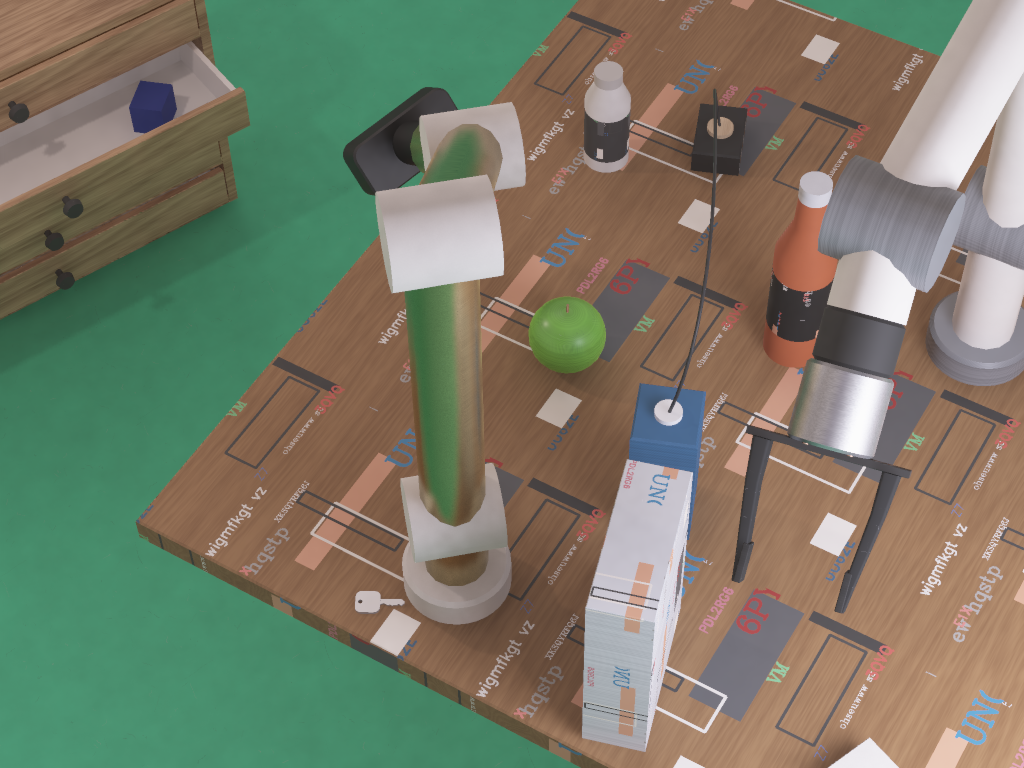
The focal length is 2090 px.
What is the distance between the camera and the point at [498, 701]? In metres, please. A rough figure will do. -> 1.8 m
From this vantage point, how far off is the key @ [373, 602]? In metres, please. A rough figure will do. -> 1.9 m
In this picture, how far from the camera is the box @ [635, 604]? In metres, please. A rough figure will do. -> 1.6 m
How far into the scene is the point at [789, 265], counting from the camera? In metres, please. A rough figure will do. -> 2.0 m
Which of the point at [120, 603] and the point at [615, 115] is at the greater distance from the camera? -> the point at [120, 603]
